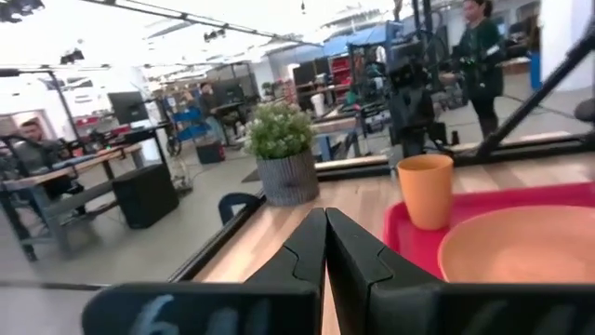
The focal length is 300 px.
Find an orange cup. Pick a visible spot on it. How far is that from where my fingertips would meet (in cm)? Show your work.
Where the fingertips would meet: at (327, 222), depth ~ 11.0 cm
Orange cup: at (429, 195), depth ~ 43.8 cm
Forward = object depth - fingertip depth = 43.8 - 11.0 = 32.8 cm
Right of the fingertips ~ 17.8 cm
Down from the fingertips ~ 1.8 cm
Total distance = sqrt(forward**2 + right**2 + down**2) = sqrt(32.8**2 + 17.8**2 + 1.8**2) = 37.4 cm
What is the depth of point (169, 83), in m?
5.106
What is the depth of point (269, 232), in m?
0.596
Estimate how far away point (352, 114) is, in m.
1.859
